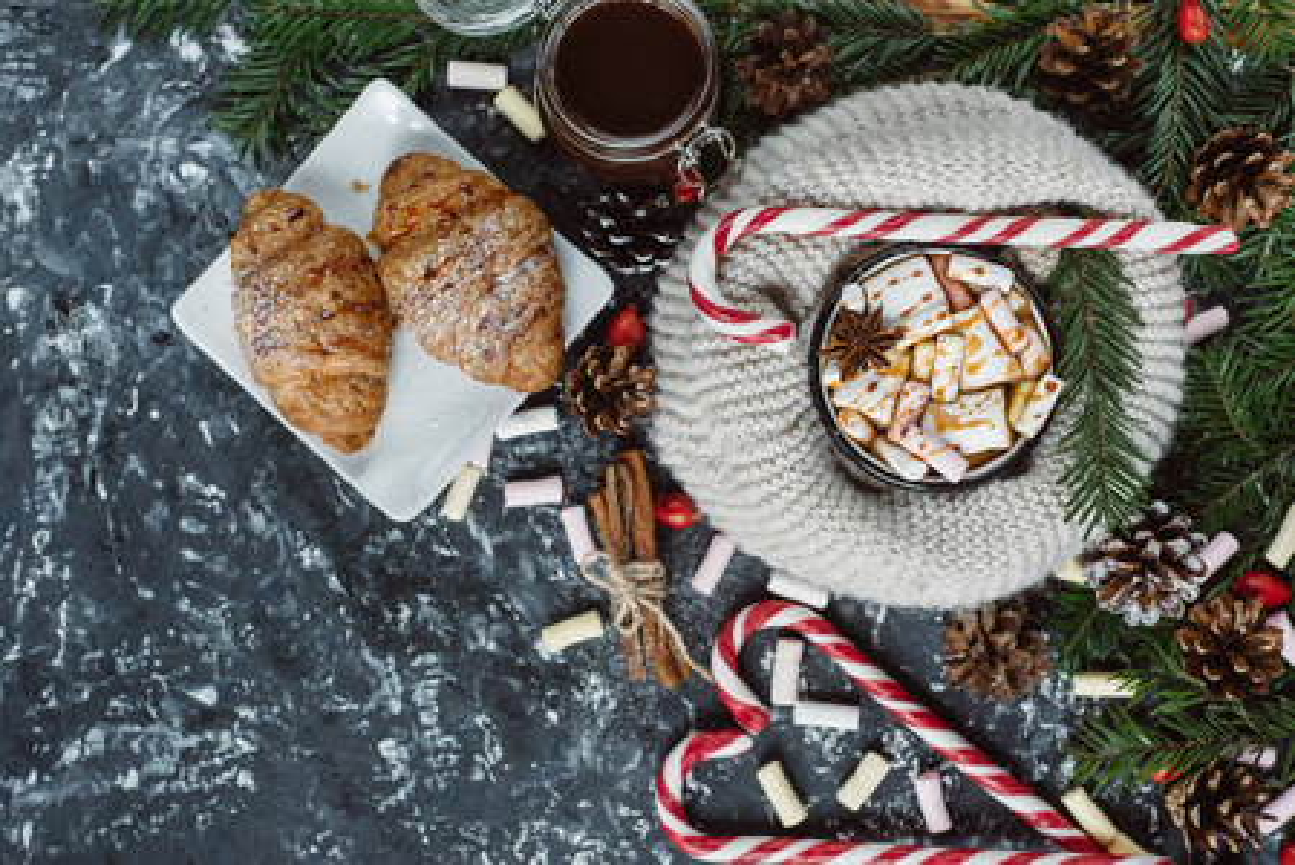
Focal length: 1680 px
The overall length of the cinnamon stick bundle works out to 9.3 centimetres.
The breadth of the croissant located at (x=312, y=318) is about 5.5 centimetres.
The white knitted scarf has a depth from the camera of 60.6 centimetres.
